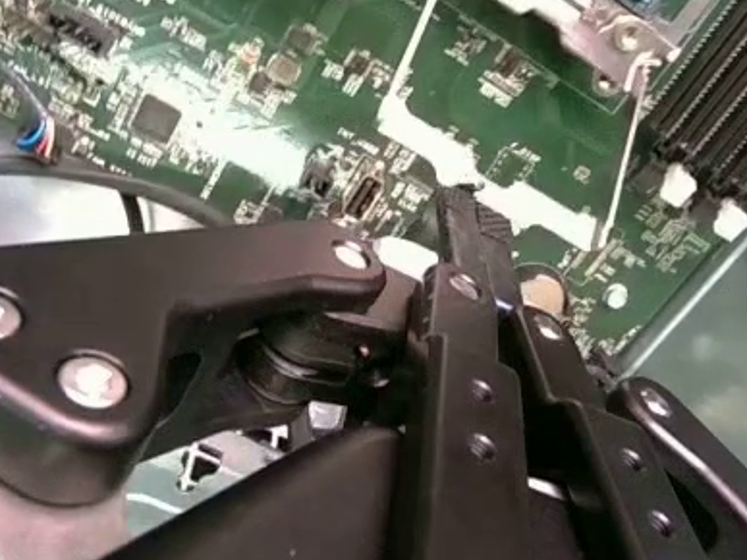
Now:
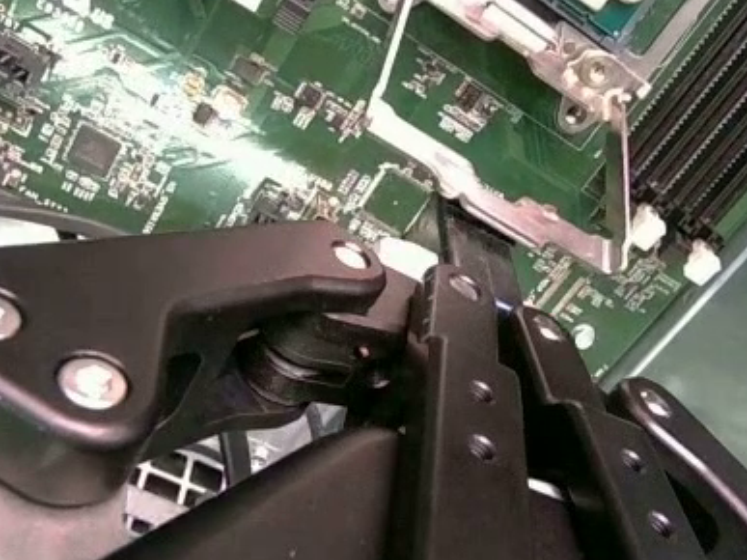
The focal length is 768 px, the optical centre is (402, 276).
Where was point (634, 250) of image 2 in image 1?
[666, 209]
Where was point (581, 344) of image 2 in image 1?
[615, 304]
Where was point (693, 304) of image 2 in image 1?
[721, 264]
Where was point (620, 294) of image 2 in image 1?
[652, 254]
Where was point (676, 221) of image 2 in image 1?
[705, 179]
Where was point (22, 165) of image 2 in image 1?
[90, 132]
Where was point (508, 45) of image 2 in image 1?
[540, 17]
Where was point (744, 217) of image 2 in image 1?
out of view
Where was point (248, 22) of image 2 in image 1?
out of view
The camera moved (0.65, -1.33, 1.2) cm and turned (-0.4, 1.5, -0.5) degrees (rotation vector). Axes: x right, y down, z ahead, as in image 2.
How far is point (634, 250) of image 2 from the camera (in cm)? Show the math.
Same point in image 1: (666, 209)
Lens distortion: small
Corrected for the turn = (666, 209) rotated by (0.4, -1.5, 0.5) degrees = (644, 206)
Parallax in y = 206 - 250 = -44 px
Pixels from centre = 206 - 276 = -70 px
Depth = (focal length × move down - pixels from centre × move ahead) / parallax = (768 × (-1.33) - (-70) × 1.2) / (-44) = (-1021.44 - (-84)) / (-44) = -937.44 / (-44) = 21.3 cm
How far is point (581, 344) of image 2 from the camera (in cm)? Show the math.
Same point in image 1: (615, 304)
Lens distortion: small
Corrected for the turn = (615, 304) rotated by (0.4, -1.5, 0.5) degrees = (593, 300)
Parallax in y = 300 - 344 = -44 px
Pixels from centre = 300 - 276 = 24 px
Depth = (focal length × move down - pixels from centre × move ahead) / parallax = (768 × (-1.33) - 24 × 1.2) / (-44) = (-1021.44 - 28.8) / (-44) = -1050.24 / (-44) = 23.9 cm
